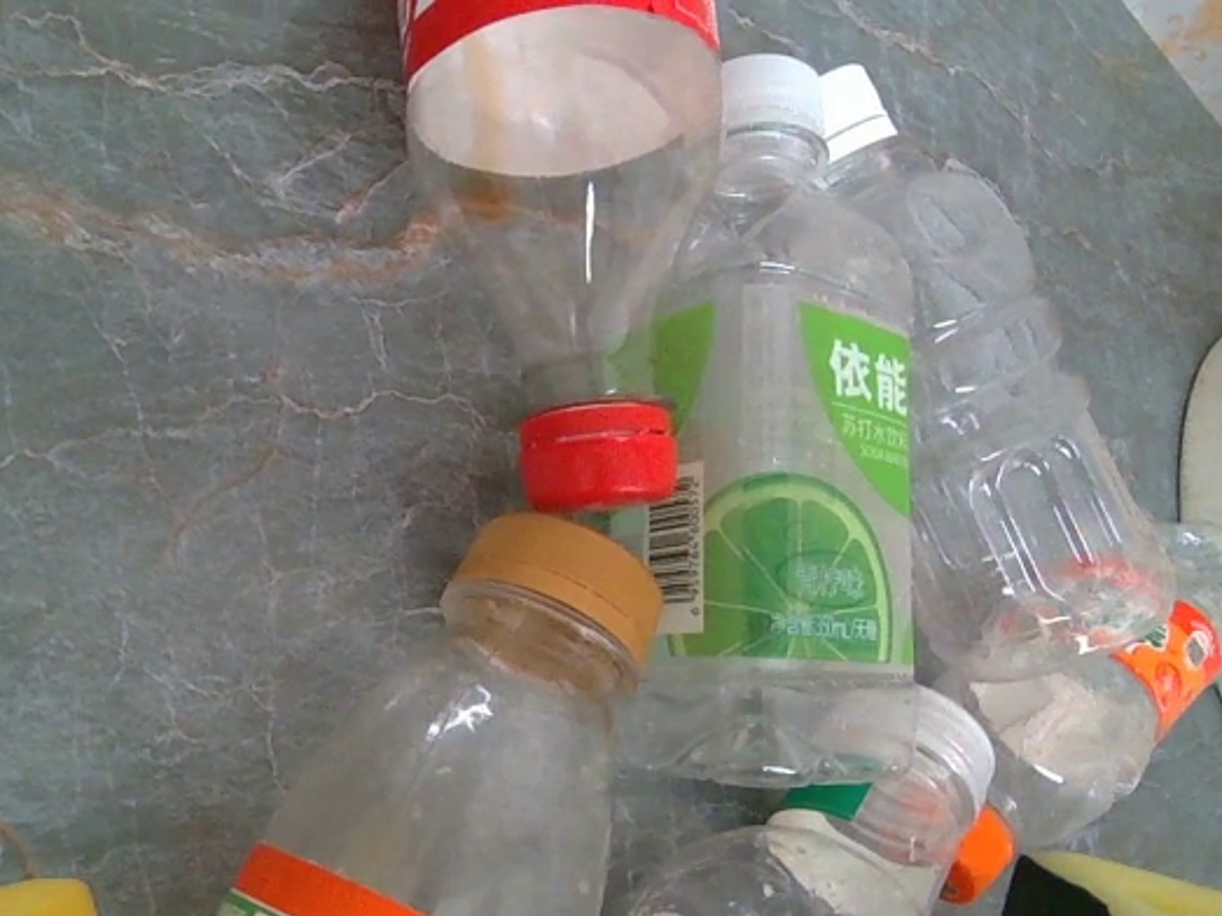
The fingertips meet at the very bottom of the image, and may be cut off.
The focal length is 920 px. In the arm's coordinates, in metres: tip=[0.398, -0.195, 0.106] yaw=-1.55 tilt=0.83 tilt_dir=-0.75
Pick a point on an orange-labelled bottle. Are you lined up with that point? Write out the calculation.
Orange-labelled bottle: pixel (412, 900)
Where the gripper would land, going straight down: (350, 836)
Error right in the image ≈ 0.006 m
Error up in the image ≈ -0.008 m
Image right, in the arm's axes = (cos(yaw), sin(yaw)) = (cos(-1.55), sin(-1.55)) = (0.021, -1.000)
Image up, in the arm's axes = (-sin(yaw), cos(yaw)) = (1.000, 0.021)
Move = error right × image right + error up × image up = 0.006 × (0.021, -1.000) + (-0.008) × (1.000, 0.021) = (-0.008, -0.006) m
New position = tip + move = (0.398, -0.195) + (-0.008, -0.006) = (0.390, -0.201) m
Distance to move = √((-0.008)² + (-0.006)²) = 0.010 m
Lined up (within 0.02 m)? 0.010 < 0.02, so yes
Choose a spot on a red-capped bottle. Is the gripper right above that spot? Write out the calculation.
Red-capped bottle: pixel (582, 258)
Where the gripper would land, going straight down: (350, 836)
Error right in the image ≈ 0.048 m
Error up in the image ≈ 0.100 m
Image right, in the arm's axes = (cos(yaw), sin(yaw)) = (cos(-1.55), sin(-1.55)) = (0.021, -1.000)
Image up, in the arm's axes = (-sin(yaw), cos(yaw)) = (1.000, 0.021)
Move = error right × image right + error up × image up = 0.048 × (0.021, -1.000) + 0.100 × (1.000, 0.021) = (0.101, -0.046) m
New position = tip + move = (0.398, -0.195) + (0.101, -0.046) = (0.499, -0.241) m
Distance to move = √(0.101² + (-0.046)²) = 0.111 m
Lined up (within 0.02 m)? 0.111 ≥ 0.02, so no
